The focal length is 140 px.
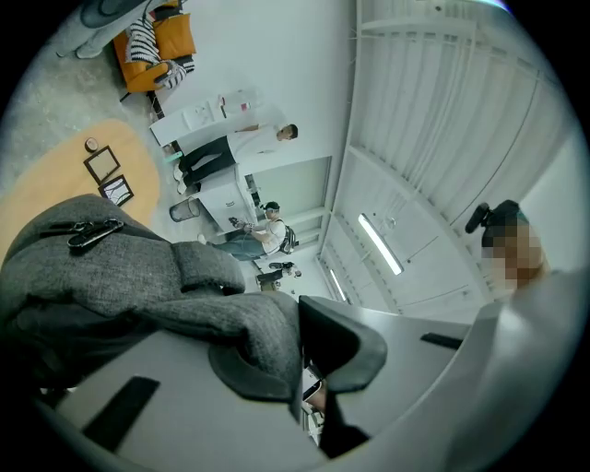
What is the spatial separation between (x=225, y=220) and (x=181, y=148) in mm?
1185

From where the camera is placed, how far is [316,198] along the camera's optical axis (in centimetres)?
320.3

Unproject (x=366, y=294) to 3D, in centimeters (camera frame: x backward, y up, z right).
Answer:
(-314.8, -158.1, 186.9)

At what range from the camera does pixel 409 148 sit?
1184 millimetres

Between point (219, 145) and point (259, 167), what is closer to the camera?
point (219, 145)

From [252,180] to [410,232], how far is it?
256.3 cm

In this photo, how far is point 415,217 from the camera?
4.709 ft

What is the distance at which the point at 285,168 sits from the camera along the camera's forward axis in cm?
228.3

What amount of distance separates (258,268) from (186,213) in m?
3.462

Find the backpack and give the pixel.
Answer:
(121, 268)

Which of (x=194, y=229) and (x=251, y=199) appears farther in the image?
(x=251, y=199)

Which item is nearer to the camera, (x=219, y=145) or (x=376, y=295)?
(x=219, y=145)

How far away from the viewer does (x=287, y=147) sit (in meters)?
1.876

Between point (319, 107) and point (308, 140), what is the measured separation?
20.04 inches

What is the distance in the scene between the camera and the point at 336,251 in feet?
13.693

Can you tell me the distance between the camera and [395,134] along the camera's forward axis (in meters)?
1.274

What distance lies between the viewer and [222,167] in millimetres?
1591

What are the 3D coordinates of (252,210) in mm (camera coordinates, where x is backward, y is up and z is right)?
(-2126, 351, -649)
